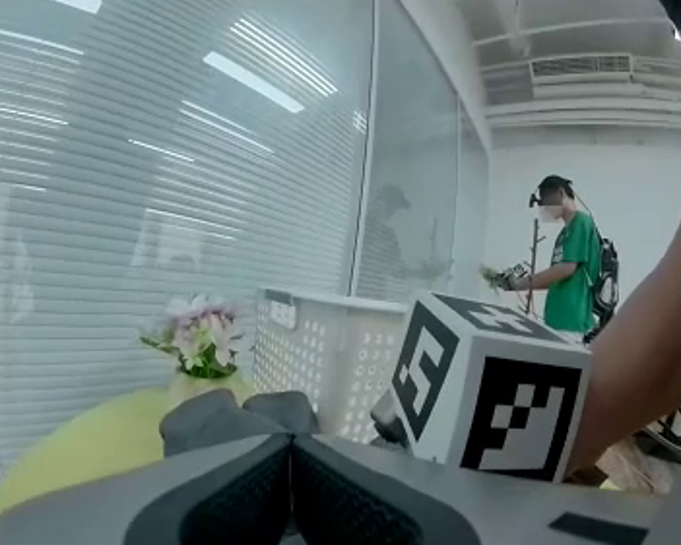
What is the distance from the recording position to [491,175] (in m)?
2.824

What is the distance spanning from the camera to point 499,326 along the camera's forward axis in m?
0.114

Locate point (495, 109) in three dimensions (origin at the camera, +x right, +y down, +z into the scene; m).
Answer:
(1.512, -1.547, 2.537)

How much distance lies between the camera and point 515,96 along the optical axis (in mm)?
2532

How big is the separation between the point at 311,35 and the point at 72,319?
963mm

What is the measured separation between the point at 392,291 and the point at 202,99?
3.209ft

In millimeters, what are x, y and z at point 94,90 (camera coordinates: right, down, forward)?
(-409, -330, 355)

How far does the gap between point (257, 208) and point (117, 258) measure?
0.336 metres

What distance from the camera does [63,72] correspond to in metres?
0.305

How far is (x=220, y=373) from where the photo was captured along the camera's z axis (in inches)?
14.68

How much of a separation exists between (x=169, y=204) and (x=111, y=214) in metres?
0.114

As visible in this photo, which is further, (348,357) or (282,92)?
(282,92)

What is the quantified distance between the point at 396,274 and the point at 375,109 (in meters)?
0.657

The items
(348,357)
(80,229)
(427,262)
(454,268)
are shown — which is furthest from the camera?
(454,268)

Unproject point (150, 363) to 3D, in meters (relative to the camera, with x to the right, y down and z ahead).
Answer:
(-0.375, 0.182, 0.489)

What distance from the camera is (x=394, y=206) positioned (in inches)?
46.77

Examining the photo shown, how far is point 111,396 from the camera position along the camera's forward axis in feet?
1.395

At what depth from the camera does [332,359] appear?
28.0 centimetres

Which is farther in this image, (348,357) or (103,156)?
(103,156)

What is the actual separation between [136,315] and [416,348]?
0.529 metres

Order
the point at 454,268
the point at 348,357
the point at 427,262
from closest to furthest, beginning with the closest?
the point at 348,357 < the point at 427,262 < the point at 454,268

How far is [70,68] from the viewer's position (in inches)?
12.37

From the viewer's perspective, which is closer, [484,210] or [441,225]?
[441,225]
